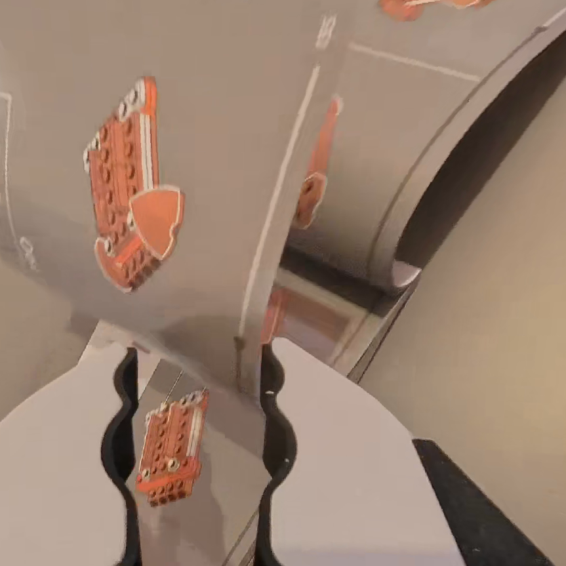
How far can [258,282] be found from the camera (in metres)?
0.120

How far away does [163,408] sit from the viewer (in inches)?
8.11

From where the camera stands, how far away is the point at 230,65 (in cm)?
11.9

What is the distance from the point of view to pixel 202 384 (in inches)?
8.02
